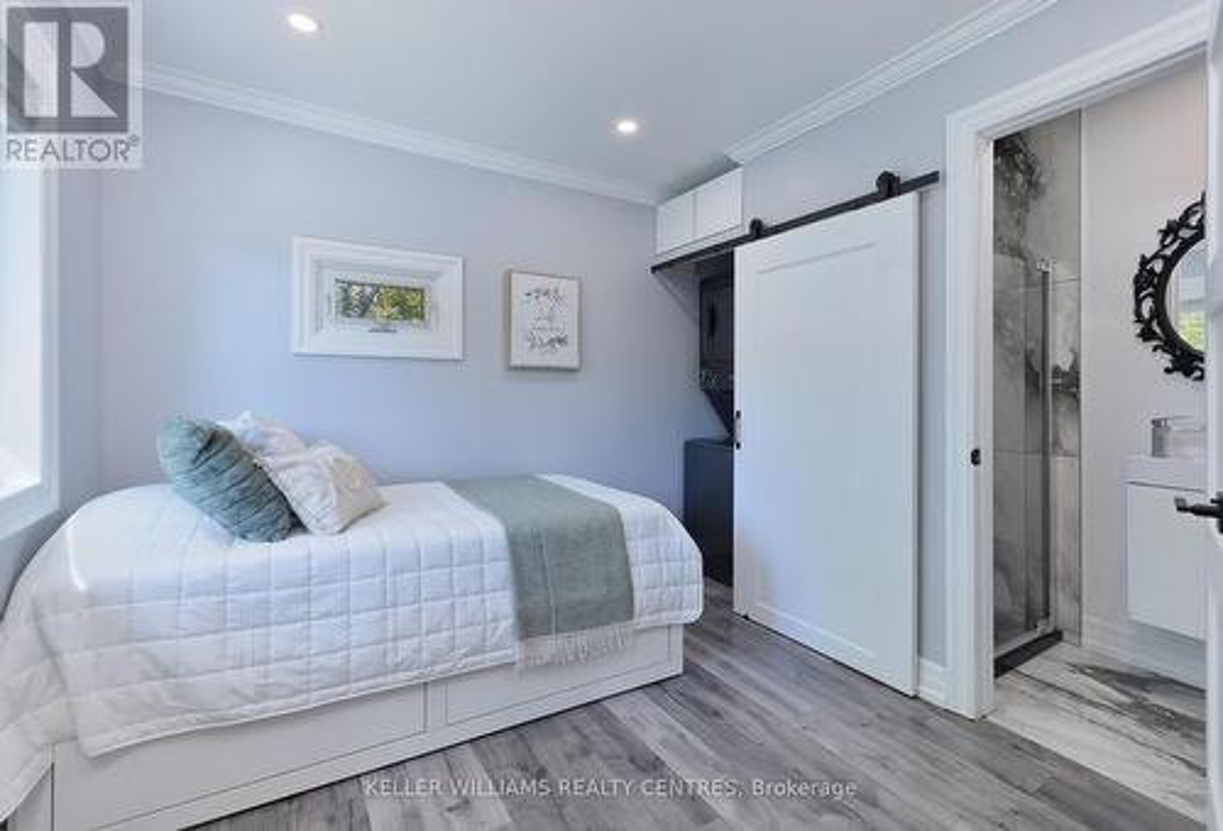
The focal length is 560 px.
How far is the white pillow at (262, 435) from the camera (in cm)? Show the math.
Edge pixels: (224, 418), (294, 454)
Actual size ≈ 28.6 cm
Apparent size = √((294 − 224)² + (454 − 418)²) = 79 px
Distance from the camera = focal length × actual size ÷ apparent size = 560 × 28.6 ÷ 79 = 202.7 cm
